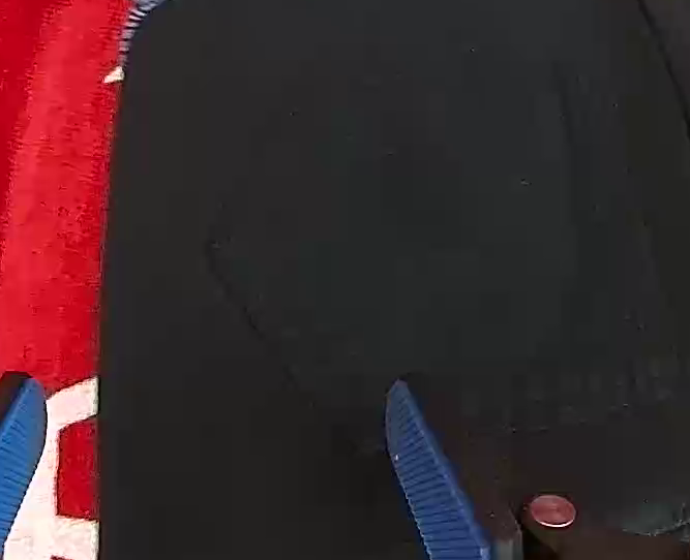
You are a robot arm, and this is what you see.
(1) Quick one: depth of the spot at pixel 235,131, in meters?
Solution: 0.150
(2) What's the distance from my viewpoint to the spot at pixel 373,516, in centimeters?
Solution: 12.5
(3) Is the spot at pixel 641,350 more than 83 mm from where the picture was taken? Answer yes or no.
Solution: yes
